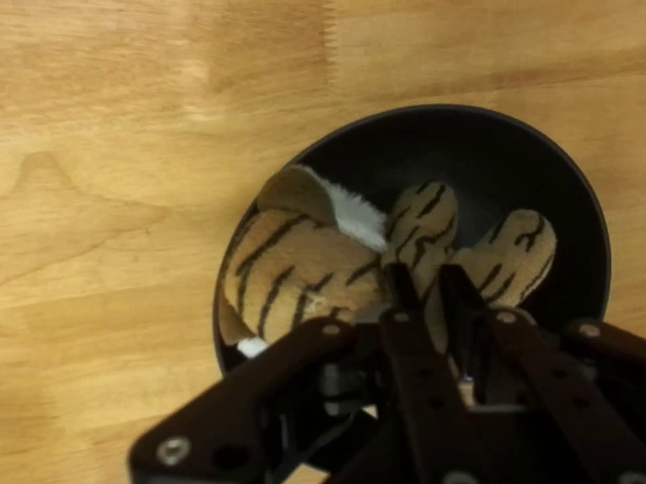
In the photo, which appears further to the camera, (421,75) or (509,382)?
(421,75)

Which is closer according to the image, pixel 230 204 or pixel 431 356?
pixel 431 356

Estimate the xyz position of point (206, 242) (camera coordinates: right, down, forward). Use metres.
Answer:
(-0.059, 0.000, 0.252)

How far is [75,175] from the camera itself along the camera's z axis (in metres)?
0.233

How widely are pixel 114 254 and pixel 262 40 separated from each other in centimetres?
12.6

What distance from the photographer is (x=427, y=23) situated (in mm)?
239

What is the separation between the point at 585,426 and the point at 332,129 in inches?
7.49

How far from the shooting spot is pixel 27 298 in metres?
0.246

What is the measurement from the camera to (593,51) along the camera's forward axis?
0.256 meters

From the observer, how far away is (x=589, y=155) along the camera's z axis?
272 mm

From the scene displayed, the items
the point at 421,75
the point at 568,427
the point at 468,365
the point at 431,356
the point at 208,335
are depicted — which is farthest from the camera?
the point at 208,335

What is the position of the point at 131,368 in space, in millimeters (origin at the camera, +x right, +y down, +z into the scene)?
(-102, 68, 266)

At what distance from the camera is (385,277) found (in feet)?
0.512

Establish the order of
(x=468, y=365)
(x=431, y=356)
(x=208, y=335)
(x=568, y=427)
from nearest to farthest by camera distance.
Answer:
(x=568, y=427) < (x=431, y=356) < (x=468, y=365) < (x=208, y=335)

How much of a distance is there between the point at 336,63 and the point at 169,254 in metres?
0.126

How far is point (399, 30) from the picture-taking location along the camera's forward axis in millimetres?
237

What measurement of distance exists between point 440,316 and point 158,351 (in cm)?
17.0

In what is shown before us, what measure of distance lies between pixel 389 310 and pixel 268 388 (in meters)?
0.043

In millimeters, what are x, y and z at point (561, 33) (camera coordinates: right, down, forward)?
(122, -106, 250)

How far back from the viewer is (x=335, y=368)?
117 millimetres

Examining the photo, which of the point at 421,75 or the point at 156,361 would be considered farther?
the point at 156,361

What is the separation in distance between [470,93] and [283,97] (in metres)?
0.096

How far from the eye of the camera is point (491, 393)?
0.406 ft
